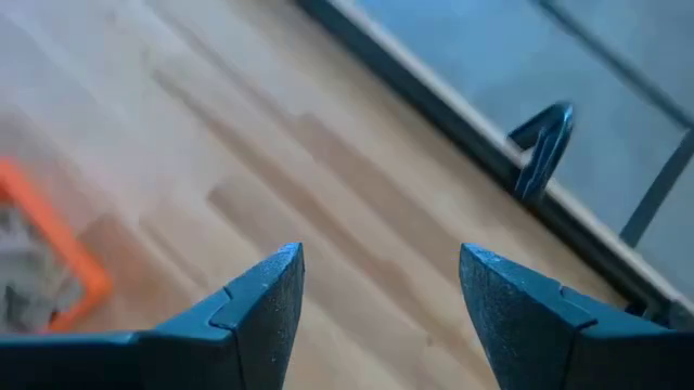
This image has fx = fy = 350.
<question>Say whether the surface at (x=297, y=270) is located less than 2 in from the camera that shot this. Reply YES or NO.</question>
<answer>NO</answer>
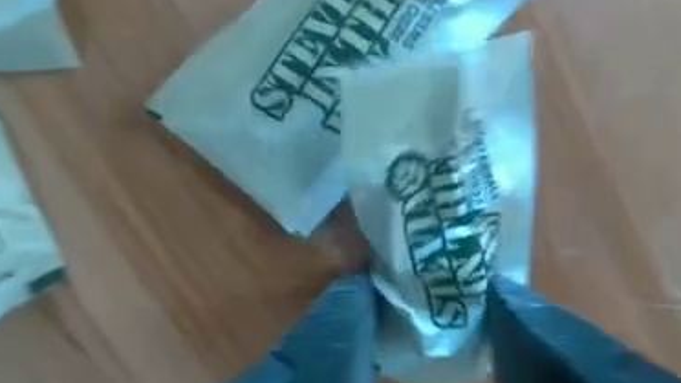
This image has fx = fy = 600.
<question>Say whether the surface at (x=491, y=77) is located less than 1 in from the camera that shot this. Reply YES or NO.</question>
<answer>NO</answer>
